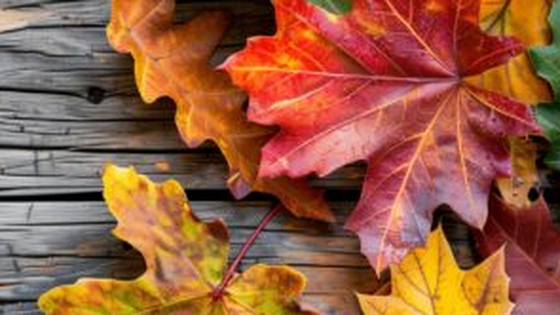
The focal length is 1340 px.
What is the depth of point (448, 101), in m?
0.450
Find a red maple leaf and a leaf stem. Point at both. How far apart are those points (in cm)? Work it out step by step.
Red maple leaf: pixel (388, 93), depth ≈ 45.1 cm
Leaf stem: pixel (243, 251), depth ≈ 45.8 cm
Difference across the image ≈ 7.1 cm
Depth difference = 45.8 - 45.1 = 0.7 cm
Straight-line distance = √(difference across the image² + depth difference²) = √(7.1² + 0.7²) = 7.1 cm
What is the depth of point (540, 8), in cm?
47.1
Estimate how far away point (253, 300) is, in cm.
46.0
